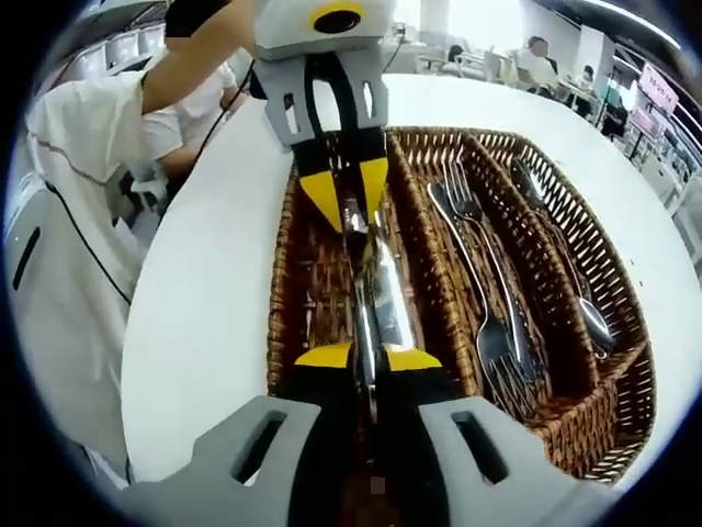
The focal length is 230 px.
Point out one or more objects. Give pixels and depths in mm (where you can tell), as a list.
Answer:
- brown wicker basket (638,368)
- white table (210,318): 148 mm

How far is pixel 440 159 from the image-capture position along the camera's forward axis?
0.745 feet

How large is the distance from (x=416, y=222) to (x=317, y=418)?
0.124m

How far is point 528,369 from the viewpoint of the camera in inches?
4.13

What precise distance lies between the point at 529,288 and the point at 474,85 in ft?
2.221

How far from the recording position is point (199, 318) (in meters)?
0.148

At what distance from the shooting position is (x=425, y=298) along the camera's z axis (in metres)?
0.136

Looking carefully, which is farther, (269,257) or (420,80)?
(420,80)

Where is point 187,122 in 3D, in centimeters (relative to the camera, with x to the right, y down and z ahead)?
(-56.3, -39.5, 50.8)

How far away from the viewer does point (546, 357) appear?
107 millimetres

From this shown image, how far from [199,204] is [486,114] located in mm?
508

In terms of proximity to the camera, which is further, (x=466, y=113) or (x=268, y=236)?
(x=466, y=113)

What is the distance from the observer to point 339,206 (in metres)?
0.158

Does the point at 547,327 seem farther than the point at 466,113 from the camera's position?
No

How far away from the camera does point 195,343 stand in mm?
135

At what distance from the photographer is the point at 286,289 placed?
0.115 m

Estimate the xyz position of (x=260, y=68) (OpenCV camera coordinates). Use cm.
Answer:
(-6.4, -11.1, 10.4)

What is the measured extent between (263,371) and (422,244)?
0.131 m
